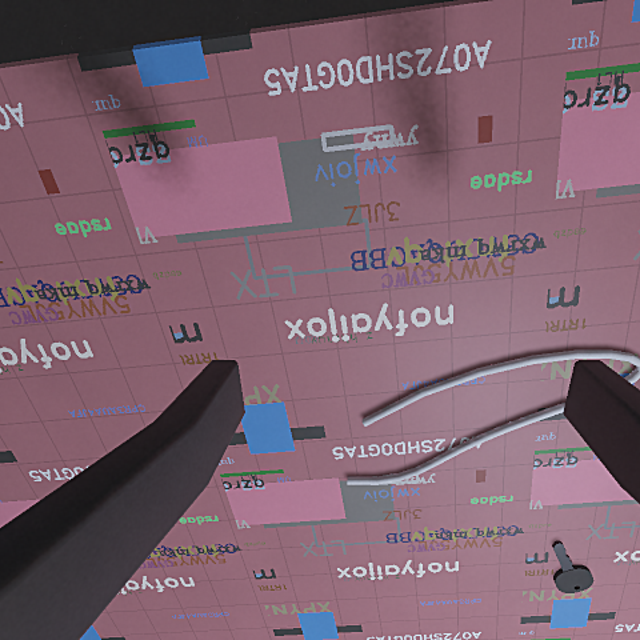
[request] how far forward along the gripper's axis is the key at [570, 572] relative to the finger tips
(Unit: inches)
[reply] 3.2 inches more.
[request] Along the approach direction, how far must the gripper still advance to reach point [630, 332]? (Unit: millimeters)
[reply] Around 80 millimeters forward.
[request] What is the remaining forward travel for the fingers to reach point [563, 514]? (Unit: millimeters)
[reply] 83 millimeters from the fingertips.
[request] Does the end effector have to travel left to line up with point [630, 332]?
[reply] nope
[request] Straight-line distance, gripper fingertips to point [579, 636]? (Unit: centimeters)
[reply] Around 32.5 centimeters, I'd say.
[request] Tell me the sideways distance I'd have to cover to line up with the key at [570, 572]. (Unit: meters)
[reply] 0.126 meters right, more or less.
